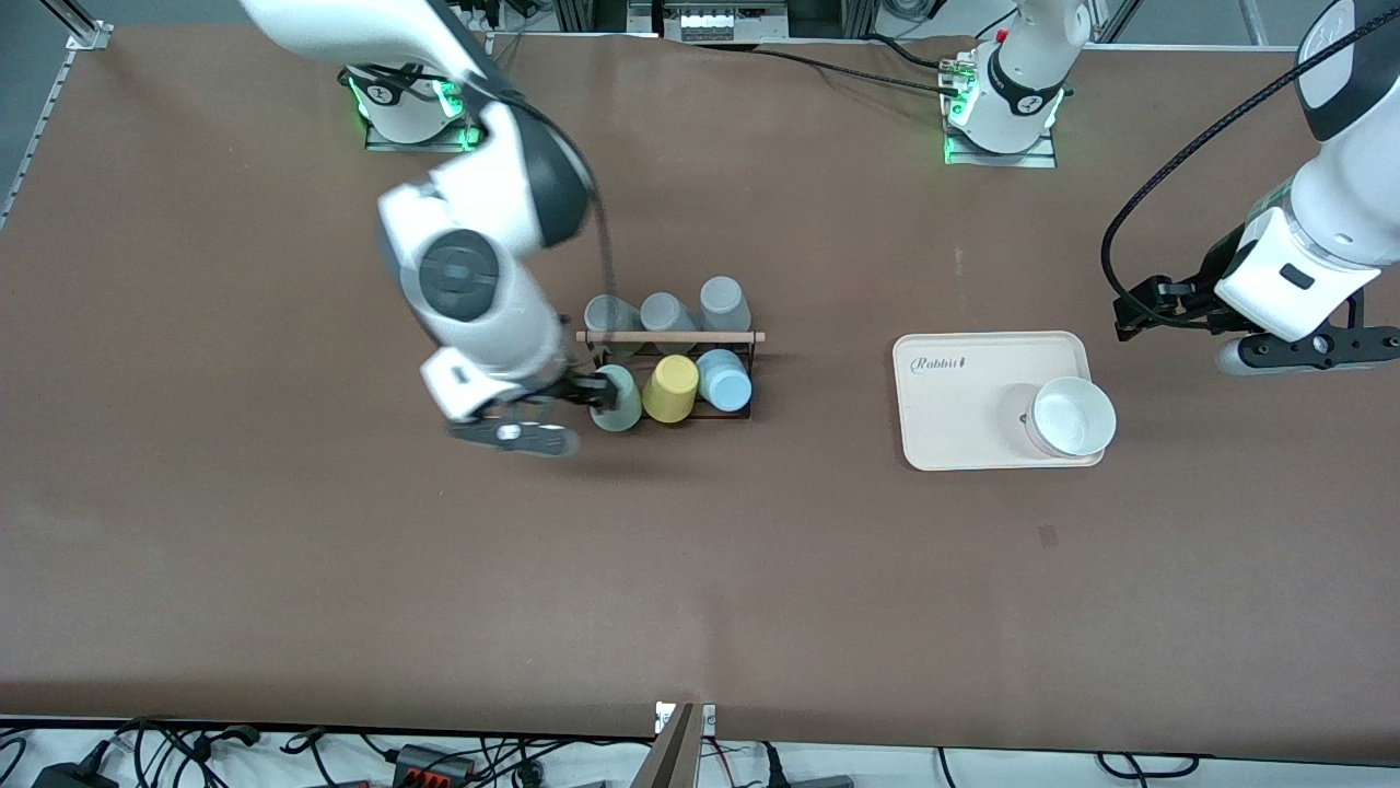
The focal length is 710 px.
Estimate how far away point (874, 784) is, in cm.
94.7
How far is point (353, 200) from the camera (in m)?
1.24
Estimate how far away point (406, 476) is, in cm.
107.9
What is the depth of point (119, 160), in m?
1.26
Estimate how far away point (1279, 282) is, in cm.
49.5
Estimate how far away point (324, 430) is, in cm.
110.5
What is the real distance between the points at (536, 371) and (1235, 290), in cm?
54.5
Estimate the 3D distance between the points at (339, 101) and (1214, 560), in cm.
161.3
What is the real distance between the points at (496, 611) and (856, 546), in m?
0.53
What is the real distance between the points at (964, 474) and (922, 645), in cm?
25.8
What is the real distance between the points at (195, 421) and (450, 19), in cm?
85.4
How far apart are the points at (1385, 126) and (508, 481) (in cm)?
99.7
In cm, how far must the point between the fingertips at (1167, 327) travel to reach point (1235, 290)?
21.4
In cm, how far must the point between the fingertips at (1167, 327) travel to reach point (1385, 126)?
29.9
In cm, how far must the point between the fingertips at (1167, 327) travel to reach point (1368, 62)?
30.8
